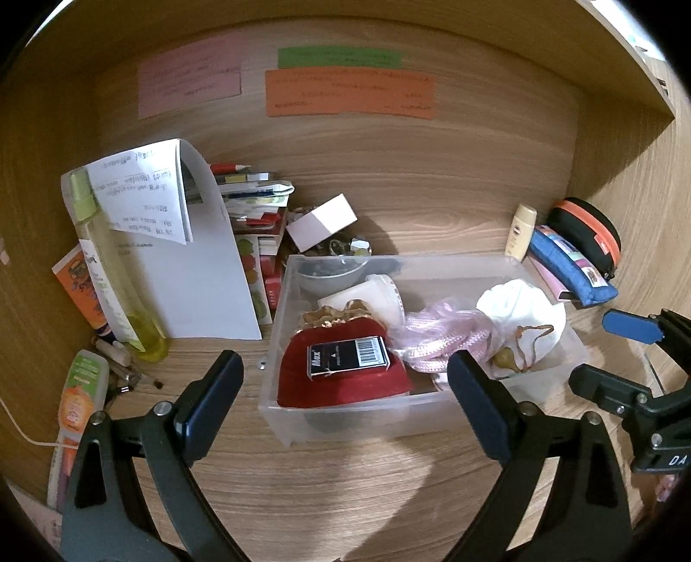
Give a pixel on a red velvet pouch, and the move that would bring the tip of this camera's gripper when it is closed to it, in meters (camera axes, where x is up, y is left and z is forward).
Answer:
(345, 384), offset (-0.026, 0.000, 0.019)

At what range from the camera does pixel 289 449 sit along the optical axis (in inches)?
7.02

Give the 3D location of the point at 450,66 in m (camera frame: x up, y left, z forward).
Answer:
(0.279, -0.136, 0.244)

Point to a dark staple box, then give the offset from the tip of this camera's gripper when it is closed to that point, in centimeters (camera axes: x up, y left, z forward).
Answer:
[347, 359], offset (-1.4, -0.1, 2.9)

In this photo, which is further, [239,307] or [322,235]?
[322,235]

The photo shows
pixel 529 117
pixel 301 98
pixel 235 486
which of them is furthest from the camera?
pixel 529 117

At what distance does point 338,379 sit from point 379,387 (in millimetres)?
25

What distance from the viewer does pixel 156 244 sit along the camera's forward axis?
0.203 metres

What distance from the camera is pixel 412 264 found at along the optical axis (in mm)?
270

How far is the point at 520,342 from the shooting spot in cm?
17.4

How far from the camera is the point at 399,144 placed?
0.306m

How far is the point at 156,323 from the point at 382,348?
253mm

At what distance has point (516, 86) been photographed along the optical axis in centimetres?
25.5

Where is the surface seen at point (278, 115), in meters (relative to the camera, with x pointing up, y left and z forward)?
(0.196, 0.081, 0.265)

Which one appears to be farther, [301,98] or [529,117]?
[529,117]

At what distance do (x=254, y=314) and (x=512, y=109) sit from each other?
17.68 inches

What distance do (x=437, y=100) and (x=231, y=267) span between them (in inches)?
12.50

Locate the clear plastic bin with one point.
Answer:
(345,416)

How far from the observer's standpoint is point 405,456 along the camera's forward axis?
6.79 inches

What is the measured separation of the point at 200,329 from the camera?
264 millimetres
